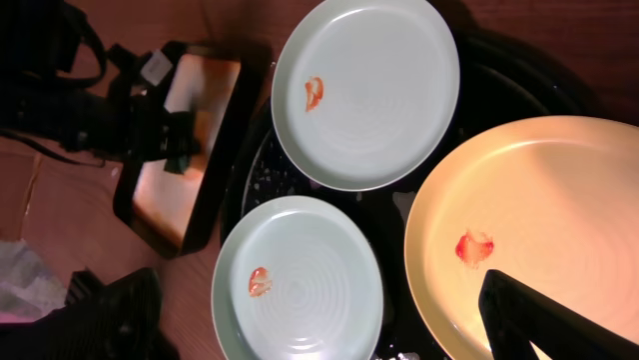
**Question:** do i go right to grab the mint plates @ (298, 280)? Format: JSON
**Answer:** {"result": false}

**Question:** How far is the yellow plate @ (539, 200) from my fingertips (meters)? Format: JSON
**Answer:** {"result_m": 0.202}

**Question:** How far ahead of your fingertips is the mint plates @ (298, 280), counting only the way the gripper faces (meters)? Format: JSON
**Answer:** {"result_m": 0.181}

